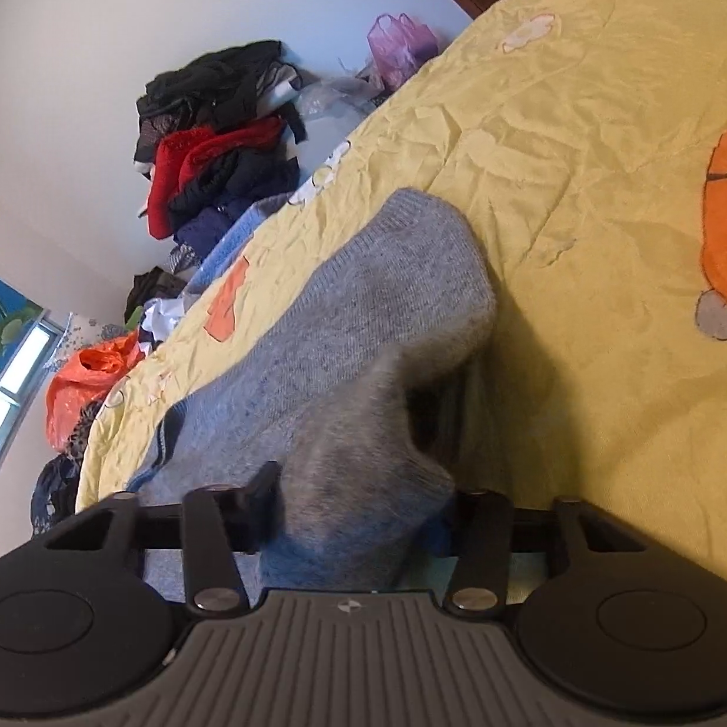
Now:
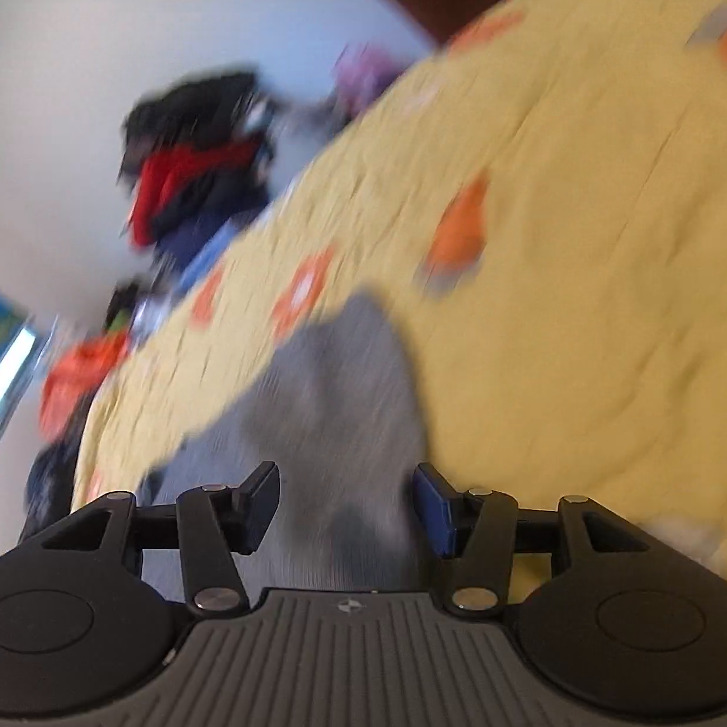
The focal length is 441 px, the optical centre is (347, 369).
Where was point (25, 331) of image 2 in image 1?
[38, 328]
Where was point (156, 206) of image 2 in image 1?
[174, 192]
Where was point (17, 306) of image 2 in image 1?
[31, 302]
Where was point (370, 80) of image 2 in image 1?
[406, 53]
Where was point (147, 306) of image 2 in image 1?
[158, 305]
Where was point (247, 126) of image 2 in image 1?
[273, 102]
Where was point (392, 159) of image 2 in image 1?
[508, 102]
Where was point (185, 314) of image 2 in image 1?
[199, 319]
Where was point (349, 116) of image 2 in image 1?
[385, 92]
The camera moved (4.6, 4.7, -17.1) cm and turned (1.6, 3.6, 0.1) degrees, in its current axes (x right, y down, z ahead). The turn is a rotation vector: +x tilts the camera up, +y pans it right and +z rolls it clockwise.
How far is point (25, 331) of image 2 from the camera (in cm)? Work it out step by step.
Same point in image 1: (38, 328)
Lens distortion: too large to triangulate
Depth ≈ 222.2 cm
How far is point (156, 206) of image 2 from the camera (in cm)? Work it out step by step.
Same point in image 1: (174, 192)
Lens distortion: too large to triangulate
Depth ≈ 165.2 cm
